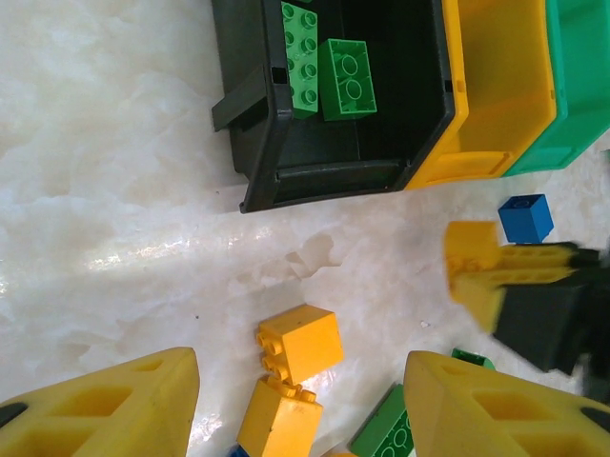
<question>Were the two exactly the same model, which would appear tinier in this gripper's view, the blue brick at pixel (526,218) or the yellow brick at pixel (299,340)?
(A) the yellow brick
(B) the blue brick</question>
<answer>B</answer>
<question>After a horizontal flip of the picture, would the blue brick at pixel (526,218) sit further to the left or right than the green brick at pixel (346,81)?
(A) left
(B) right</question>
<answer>A</answer>
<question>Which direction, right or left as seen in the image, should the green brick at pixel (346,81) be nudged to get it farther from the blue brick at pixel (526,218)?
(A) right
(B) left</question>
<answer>B</answer>
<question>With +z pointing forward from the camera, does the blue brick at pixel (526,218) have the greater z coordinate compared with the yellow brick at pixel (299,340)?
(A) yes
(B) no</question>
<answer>A</answer>
